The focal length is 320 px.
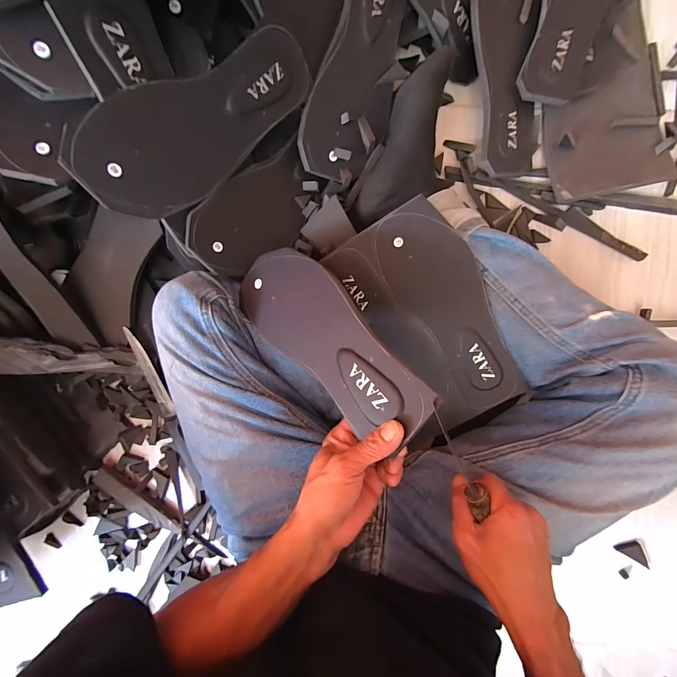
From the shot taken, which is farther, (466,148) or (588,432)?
(466,148)

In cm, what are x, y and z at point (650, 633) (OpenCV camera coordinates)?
(47.3, 44.8, 48.9)

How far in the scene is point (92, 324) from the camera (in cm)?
43.2

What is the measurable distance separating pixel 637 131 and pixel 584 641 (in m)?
0.76

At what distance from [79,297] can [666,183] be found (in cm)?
80.7

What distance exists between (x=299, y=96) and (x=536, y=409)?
443 millimetres

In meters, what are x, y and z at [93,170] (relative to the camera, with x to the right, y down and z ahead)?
(-0.215, -0.147, 0.283)

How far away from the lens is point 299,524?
0.26m

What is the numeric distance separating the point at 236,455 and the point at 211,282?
201 millimetres

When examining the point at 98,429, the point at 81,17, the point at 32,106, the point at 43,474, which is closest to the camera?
the point at 81,17

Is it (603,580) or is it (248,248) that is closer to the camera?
(248,248)

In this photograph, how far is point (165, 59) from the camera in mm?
296

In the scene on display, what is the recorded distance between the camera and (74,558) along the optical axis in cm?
85.1

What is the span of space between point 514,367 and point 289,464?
28.7 centimetres

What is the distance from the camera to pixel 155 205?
1.064 ft

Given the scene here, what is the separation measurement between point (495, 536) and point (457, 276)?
0.859 feet

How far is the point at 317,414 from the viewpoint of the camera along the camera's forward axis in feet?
1.35

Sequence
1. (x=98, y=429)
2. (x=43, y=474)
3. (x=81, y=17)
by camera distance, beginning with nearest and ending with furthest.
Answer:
1. (x=81, y=17)
2. (x=43, y=474)
3. (x=98, y=429)

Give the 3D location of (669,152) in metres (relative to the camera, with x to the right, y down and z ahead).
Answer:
(0.445, -0.250, 0.434)

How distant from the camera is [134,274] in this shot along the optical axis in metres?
0.42

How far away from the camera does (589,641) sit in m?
0.50

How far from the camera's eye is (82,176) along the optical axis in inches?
11.04

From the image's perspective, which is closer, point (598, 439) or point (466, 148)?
point (598, 439)
